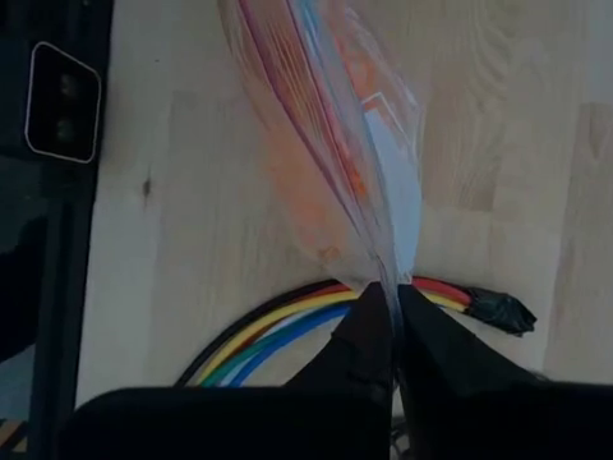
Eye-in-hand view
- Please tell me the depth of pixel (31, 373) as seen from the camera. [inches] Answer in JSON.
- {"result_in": 9}
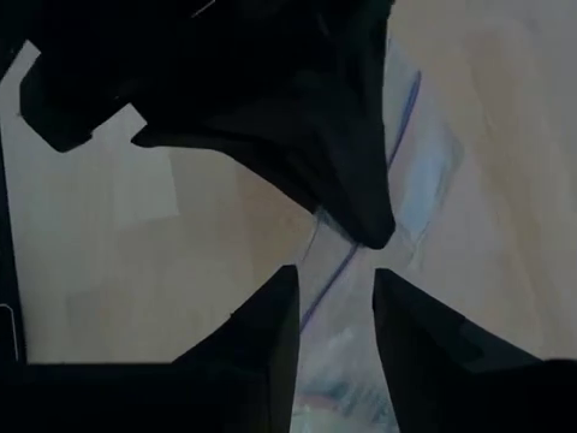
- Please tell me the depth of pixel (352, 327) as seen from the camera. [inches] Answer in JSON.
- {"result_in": 10}
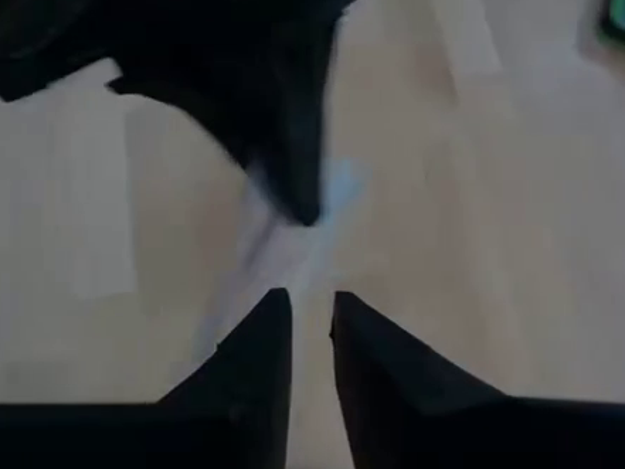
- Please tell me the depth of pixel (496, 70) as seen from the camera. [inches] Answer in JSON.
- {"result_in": 15}
